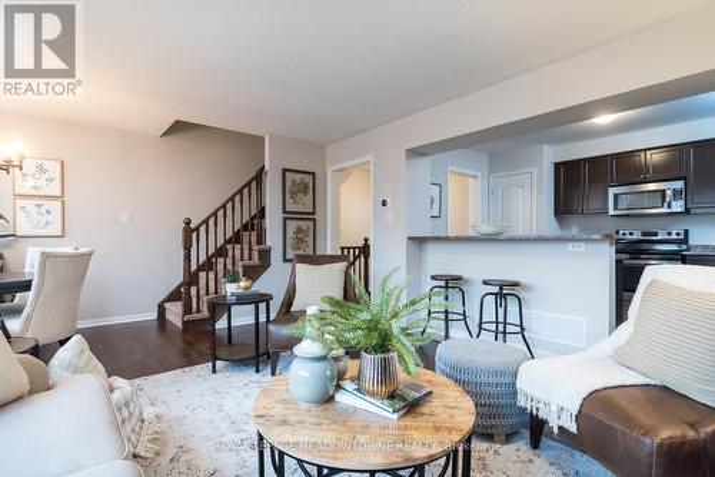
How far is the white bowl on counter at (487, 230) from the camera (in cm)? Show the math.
Endpoints: (472, 229), (507, 229)
Physical span ~ 34.4 cm
Apparent span = 507 - 472 = 35 px
Focal length ~ 370 px
Depth = focal length * physical span / apparent span = 370 * 34.4 / 35 = 363.7 cm
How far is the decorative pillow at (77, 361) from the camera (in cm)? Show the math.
Endpoints: (47, 371), (106, 371)
Physical span ~ 24.8 cm
Apparent span = 106 - 47 = 59 px
Depth = focal length * physical span / apparent span = 370 * 24.8 / 59 = 155.5 cm
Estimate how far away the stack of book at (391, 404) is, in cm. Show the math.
Endpoints: (335, 392), (431, 394)
Physical span ~ 35.7 cm
Apparent span = sqrt((431 - 335)**2 + (394 - 392)**2) = 96 px
Depth = focal length * physical span / apparent span = 370 * 35.7 / 96 = 137.6 cm
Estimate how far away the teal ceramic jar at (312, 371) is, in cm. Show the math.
Endpoints: (312, 340), (312, 404)
Physical span ~ 23.7 cm
Apparent span = 404 - 340 = 64 px
Depth = focal length * physical span / apparent span = 370 * 23.7 / 64 = 137.0 cm
